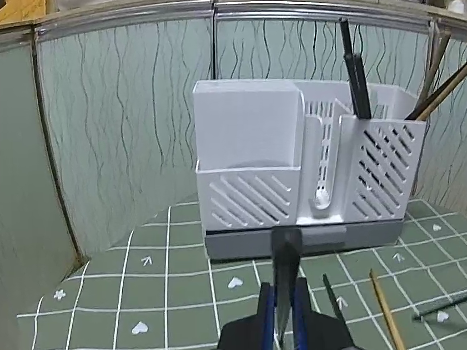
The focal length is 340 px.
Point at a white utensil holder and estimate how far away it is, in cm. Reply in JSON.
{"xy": [328, 165], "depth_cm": 34.7}
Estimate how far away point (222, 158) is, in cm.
34.4
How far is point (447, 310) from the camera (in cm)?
31.8
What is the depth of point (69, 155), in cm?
73.6
